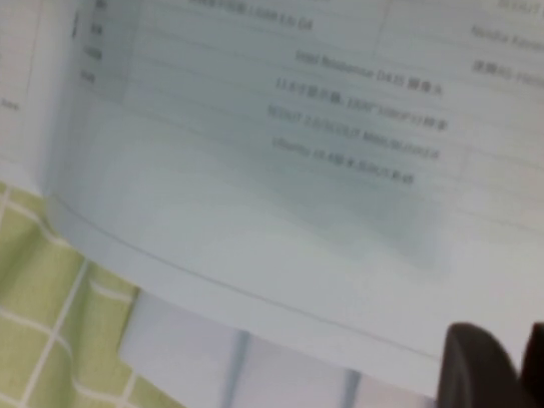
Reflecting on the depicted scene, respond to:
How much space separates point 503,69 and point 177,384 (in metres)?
0.14

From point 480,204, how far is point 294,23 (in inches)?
2.86

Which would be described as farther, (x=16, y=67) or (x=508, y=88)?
(x=16, y=67)

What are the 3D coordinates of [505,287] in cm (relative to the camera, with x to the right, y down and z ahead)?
(6.2, 2.2, 16.3)

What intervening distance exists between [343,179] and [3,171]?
0.14 metres

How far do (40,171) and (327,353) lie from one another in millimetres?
126

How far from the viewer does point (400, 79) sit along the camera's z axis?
6.56 inches

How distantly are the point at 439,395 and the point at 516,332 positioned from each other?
0.180 ft

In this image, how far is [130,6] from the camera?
196 mm

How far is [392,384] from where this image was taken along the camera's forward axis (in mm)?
177

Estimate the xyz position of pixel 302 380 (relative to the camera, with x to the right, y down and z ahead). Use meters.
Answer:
(0.010, 0.054, 0.187)

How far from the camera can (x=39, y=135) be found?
22.3 cm

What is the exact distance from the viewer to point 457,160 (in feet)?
0.54

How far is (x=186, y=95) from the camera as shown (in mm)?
191

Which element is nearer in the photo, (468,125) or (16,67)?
(468,125)

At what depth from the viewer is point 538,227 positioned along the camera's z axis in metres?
0.16

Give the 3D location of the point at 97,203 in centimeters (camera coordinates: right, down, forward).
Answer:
(-6.0, 0.0, 20.8)

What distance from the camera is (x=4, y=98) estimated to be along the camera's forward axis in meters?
0.23

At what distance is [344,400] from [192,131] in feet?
0.31

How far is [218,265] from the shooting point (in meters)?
0.19

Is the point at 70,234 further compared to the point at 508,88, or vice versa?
the point at 70,234
